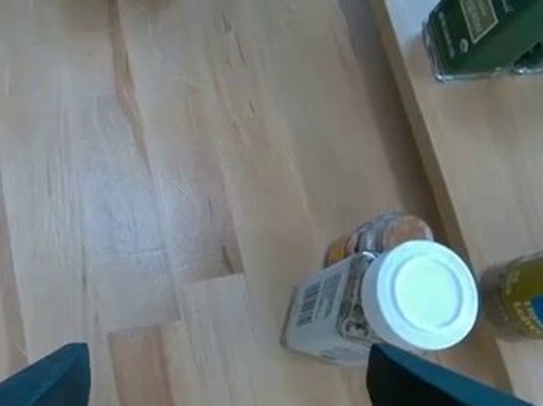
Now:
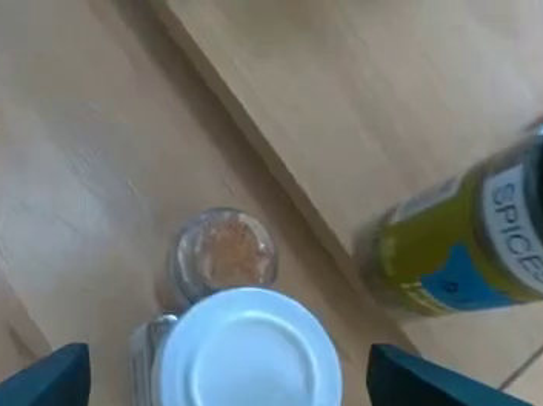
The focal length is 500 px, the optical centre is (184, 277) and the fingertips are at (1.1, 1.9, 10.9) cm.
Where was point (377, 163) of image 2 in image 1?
[518, 230]
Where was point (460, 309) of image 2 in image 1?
out of view
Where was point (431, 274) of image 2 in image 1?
[541, 295]
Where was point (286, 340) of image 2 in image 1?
[450, 275]
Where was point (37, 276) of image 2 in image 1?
[251, 222]
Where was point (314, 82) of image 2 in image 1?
[491, 162]
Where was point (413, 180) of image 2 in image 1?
[538, 246]
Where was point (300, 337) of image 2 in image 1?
[459, 278]
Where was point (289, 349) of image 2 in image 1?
[451, 280]
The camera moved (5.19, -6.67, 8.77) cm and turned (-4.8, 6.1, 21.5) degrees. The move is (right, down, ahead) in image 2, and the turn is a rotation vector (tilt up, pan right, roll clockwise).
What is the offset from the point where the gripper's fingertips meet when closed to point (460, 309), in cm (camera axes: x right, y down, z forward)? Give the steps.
Match in image 1: out of view, so can't triangulate
Depth ≈ 16.3 cm
Right of the camera = (x - centre x) × depth / focal length = (460 - 184) × 16.3 / 500 = 9.0 cm
Down from the camera = (y - centre y) × depth / focal length = (309 - 277) × 16.3 / 500 = 1.0 cm
From the fingertips = (right, down, depth) - fingertips = (9.0, 1.0, 16.3) - (1.1, 1.9, 10.9) = (7.9, -0.9, 5.4) cm
If I closed now, would that point be between the fingertips? no
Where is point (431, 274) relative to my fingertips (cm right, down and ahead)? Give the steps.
Match in image 1: (541, 295)
Lens distortion: small
Corrected for the turn = (541, 295) rotated by (4.8, -6.1, -21.5) degrees = (446, 139)
Shift in y = 139 - 274 = -135 px
Pixels from centre = 139 - 277 = -138 px
Depth = (focal length × move down - pixels from centre × move ahead) / shift = (500 × (-6.67) - (-138) × 8.77) / (-135) = (-3335 - (-1210.26)) / (-135) = -2124.74 / (-135) = 15.7 cm
Right of the camera = (x - centre x) × depth / focal length = (431 - 184) × 15.7 / 500 = 7.8 cm
Down from the camera = (y - centre y) × depth / focal length = (274 - 277) × 15.7 / 500 = -0.1 cm
From the fingertips = (right, down, depth) - fingertips = (7.8, -0.1, 15.7) - (1.1, 1.9, 10.9) = (6.7, -2.0, 4.8) cm
If I closed now, would that point be between the fingertips? no
